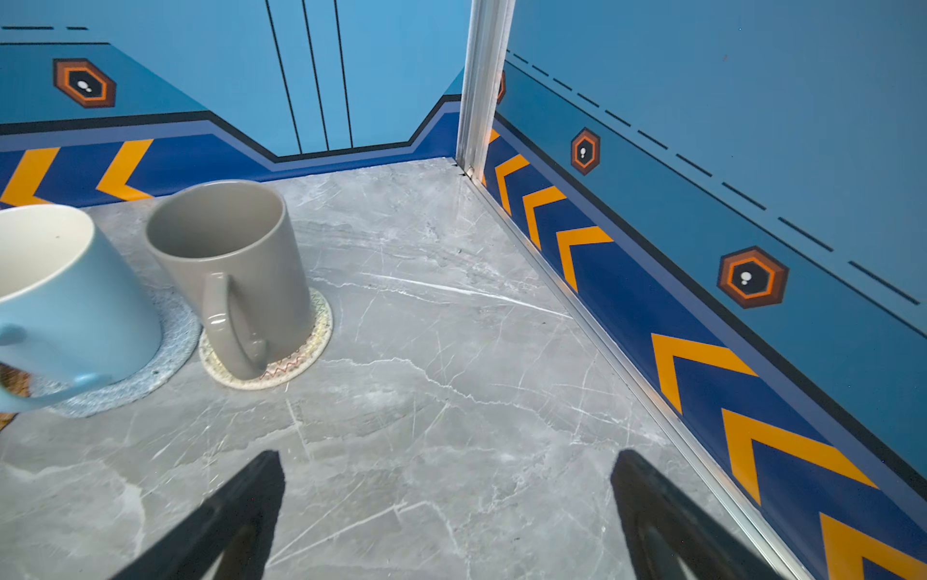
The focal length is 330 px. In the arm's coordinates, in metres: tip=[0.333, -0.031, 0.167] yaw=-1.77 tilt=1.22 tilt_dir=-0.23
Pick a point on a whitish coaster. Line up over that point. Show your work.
Whitish coaster: at (285, 369)
Where the gripper would land: (426, 544)
Offset right in the image ~ -0.122 m
Offset up in the image ~ 0.108 m
Image right, in the arm's axes = (cos(yaw), sin(yaw)) = (cos(-1.77), sin(-1.77)) = (-0.198, -0.980)
Image up, in the arm's axes = (-sin(yaw), cos(yaw)) = (0.980, -0.198)
Move = offset right * image right + offset up * image up = -0.122 * (-0.198, -0.980) + 0.108 * (0.980, -0.198) = (0.130, 0.098) m
Goal = tip + move = (0.333, -0.031) + (0.130, 0.098) = (0.463, 0.067) m
Length of the move = sqrt(0.130**2 + 0.098**2) = 0.163 m
Lined up to begin with (within 0.02 m)? 0.163 >= 0.02, so no
